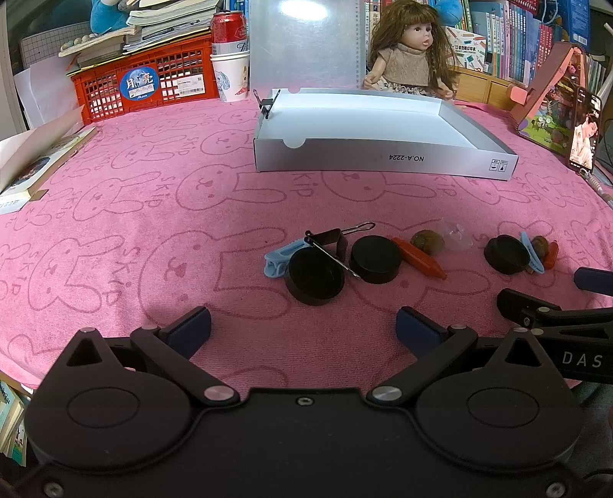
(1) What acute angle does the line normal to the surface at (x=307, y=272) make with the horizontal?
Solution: around 62°
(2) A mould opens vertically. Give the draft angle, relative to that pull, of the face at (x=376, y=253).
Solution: around 88°
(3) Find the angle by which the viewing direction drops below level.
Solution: around 45°
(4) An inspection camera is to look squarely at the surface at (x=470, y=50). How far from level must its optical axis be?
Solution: around 3°
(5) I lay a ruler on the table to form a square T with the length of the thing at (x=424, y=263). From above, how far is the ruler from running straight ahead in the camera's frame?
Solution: around 47°
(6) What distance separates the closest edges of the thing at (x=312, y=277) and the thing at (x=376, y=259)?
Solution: around 1.2 centimetres
